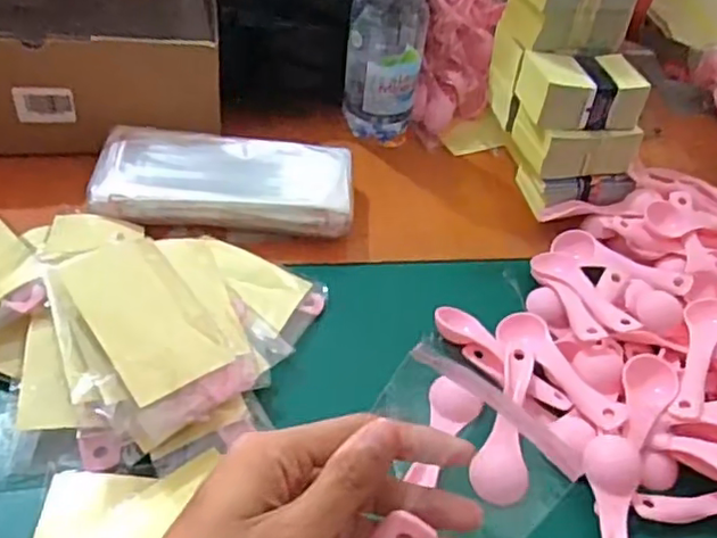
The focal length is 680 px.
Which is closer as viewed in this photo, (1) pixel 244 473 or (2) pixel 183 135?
(1) pixel 244 473

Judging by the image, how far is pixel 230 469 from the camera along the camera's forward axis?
229 mm

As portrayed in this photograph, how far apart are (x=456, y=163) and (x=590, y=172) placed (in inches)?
4.99

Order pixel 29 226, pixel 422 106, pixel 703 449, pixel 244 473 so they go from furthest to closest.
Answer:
1. pixel 422 106
2. pixel 29 226
3. pixel 703 449
4. pixel 244 473

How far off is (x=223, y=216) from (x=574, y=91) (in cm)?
29.5

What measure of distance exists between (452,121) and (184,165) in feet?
0.915

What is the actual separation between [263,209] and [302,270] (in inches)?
2.09

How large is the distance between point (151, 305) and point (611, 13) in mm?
444

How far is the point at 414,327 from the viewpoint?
0.506 metres

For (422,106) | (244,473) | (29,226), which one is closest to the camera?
(244,473)

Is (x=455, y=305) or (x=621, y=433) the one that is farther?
(x=455, y=305)

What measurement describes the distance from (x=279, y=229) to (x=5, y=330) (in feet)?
0.634

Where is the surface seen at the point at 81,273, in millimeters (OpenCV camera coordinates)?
(-151, 3, 387)

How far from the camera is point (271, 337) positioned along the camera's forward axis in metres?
0.456

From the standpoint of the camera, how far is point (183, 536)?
0.218 m

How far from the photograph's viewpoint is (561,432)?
439mm

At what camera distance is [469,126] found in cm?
67.9

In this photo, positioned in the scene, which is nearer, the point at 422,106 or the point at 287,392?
the point at 287,392

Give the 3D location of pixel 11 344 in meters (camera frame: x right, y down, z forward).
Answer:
(-0.203, 0.044, 0.418)

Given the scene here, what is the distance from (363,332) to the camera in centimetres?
49.6

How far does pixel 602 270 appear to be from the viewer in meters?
0.518

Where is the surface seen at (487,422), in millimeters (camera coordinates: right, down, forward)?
(86, 102, 445)

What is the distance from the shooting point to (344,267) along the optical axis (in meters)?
0.532
